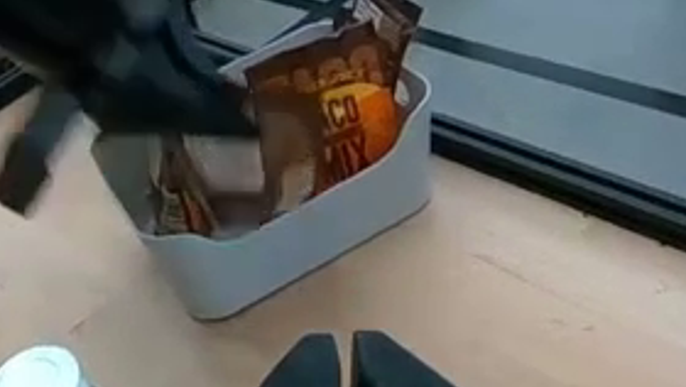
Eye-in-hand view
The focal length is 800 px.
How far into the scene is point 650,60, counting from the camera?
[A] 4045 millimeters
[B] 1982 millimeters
B
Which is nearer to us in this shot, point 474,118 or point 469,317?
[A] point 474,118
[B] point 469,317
B
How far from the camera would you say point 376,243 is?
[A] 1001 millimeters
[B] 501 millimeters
B
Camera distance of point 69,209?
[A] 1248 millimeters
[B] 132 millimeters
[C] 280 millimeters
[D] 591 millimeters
D
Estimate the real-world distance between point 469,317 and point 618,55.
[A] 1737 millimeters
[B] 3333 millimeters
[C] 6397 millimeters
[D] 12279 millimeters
A
